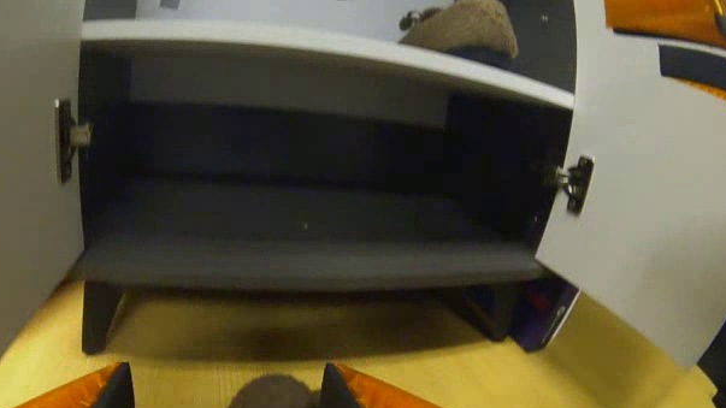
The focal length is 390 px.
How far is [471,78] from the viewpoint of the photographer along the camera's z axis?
0.291m

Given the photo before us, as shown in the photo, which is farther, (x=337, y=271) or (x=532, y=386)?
(x=532, y=386)

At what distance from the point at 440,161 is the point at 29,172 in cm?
51.1

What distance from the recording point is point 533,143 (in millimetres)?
389

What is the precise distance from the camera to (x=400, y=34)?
538mm

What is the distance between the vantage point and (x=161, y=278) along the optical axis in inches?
9.04

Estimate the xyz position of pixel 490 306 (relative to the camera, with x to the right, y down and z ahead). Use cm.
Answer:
(15.0, 12.4, 40.4)

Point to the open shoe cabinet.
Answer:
[304,238]

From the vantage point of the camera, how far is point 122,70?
1.055ft

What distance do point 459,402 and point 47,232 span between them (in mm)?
364

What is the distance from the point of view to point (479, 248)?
36.5 cm

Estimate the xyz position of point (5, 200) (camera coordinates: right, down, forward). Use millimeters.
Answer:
(-158, -3, 118)

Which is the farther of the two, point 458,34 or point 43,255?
point 458,34

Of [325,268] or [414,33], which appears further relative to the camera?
[414,33]

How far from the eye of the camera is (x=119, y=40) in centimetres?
19.4

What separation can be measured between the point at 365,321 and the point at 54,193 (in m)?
0.327

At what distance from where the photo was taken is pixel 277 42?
0.234m

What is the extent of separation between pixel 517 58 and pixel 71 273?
0.529 meters
